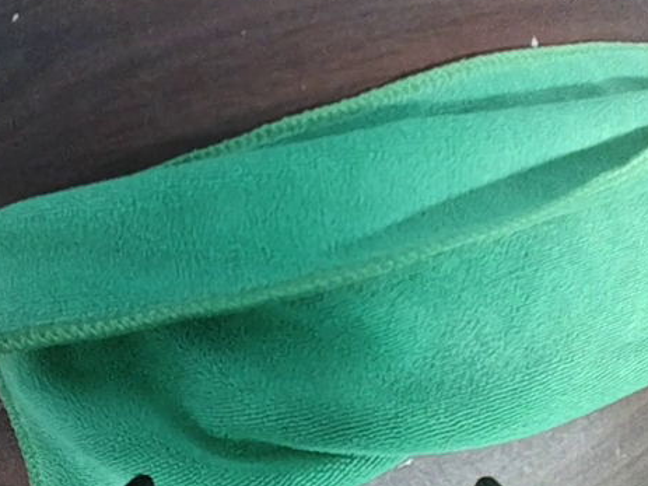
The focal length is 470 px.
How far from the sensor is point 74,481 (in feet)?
0.39

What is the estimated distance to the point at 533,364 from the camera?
0.14 m

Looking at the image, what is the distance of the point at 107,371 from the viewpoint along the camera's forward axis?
0.417 ft

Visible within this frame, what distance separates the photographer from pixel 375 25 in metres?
0.15

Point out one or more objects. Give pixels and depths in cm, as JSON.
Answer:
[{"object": "towel", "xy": [311, 290], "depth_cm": 13.1}]

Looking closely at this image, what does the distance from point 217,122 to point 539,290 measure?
118 millimetres

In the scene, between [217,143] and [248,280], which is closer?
[248,280]

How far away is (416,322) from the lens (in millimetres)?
139

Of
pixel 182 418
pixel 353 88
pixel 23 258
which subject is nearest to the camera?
pixel 23 258

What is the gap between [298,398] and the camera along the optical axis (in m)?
0.13

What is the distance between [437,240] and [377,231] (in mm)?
18

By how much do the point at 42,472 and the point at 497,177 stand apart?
172 millimetres

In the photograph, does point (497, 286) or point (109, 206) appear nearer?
point (109, 206)

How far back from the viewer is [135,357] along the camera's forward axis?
0.13m

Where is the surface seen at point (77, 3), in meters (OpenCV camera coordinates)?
(-0.091, -0.090, 0.144)

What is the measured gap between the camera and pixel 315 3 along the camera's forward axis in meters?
0.15

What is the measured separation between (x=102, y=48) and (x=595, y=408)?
214 millimetres

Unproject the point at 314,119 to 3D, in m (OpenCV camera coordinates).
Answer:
(-0.003, -0.039, 0.146)
